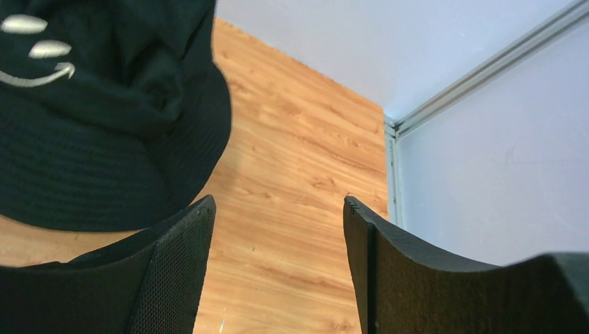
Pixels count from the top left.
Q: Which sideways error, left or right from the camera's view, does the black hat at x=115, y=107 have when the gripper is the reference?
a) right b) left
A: b)
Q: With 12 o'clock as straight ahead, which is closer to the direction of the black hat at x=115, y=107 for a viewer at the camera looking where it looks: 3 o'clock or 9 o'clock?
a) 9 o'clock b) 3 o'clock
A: a)
